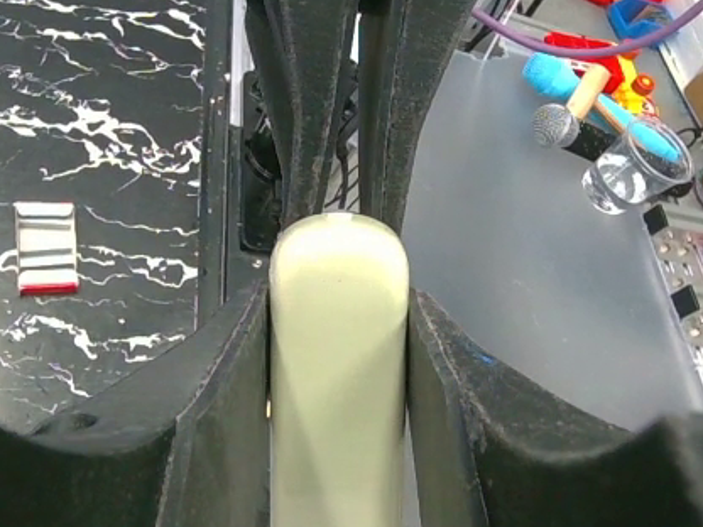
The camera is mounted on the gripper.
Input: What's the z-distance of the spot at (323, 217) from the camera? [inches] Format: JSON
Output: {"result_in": 5.2}
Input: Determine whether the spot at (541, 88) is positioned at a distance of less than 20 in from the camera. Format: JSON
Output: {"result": false}
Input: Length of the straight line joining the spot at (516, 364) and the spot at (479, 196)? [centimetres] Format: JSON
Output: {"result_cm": 18.2}
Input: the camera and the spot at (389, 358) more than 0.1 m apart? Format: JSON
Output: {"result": true}
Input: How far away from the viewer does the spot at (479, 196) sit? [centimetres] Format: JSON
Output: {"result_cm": 69.2}
